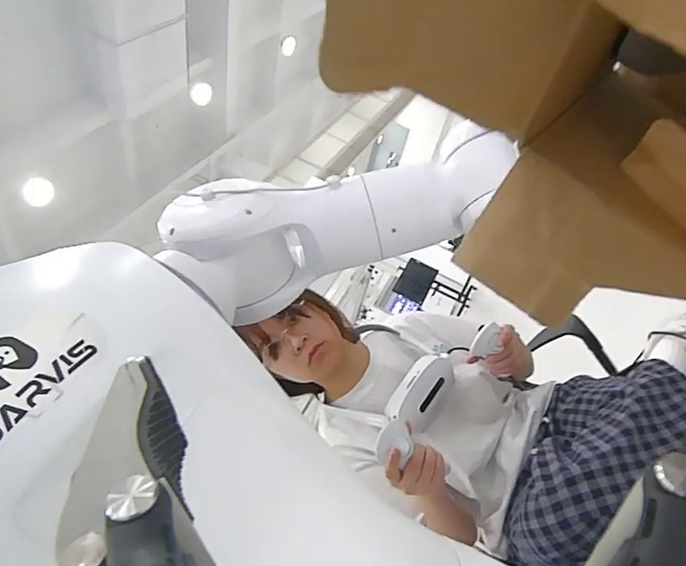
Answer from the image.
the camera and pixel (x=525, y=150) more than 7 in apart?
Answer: no
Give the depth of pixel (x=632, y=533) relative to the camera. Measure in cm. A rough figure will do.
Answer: about 6 cm
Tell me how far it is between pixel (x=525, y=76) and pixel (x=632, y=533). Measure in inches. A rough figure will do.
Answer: about 4 in
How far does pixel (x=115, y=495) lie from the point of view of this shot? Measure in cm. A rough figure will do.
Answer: about 8 cm
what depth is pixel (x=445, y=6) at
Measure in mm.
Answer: about 92 mm
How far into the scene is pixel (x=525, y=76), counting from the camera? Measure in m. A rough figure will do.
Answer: about 0.11 m
